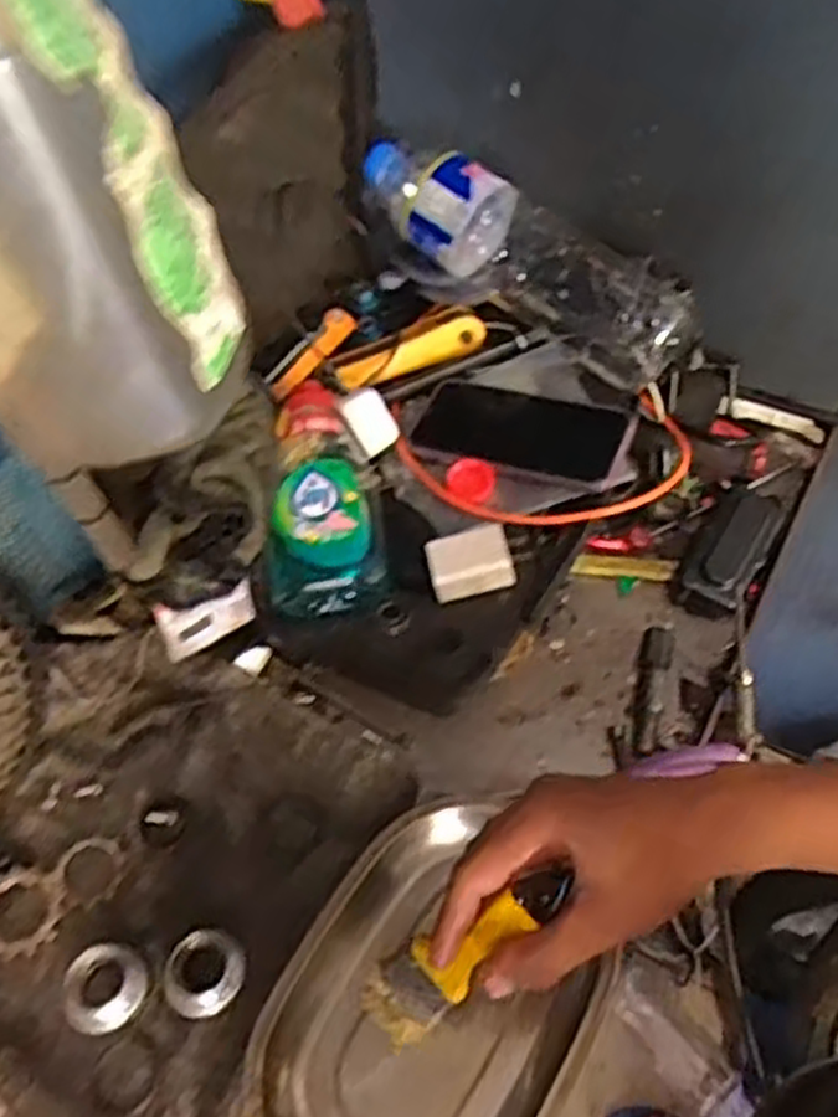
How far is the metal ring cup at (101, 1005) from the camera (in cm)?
53.6
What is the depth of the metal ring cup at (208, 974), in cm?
54.0
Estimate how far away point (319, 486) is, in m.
0.62
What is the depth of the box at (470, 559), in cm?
61.8
